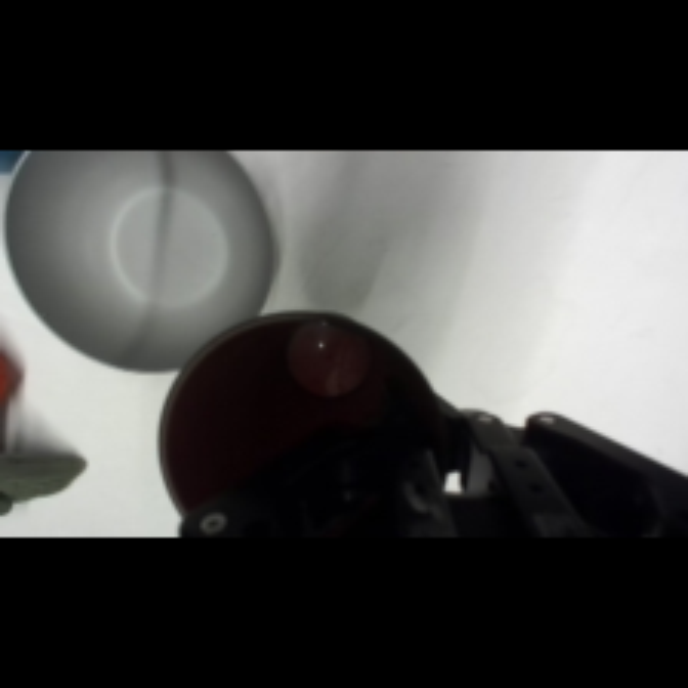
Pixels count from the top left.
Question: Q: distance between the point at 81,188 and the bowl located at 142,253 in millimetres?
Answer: 58

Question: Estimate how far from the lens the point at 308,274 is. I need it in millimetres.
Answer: 328

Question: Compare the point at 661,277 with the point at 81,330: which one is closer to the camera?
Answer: point at 81,330

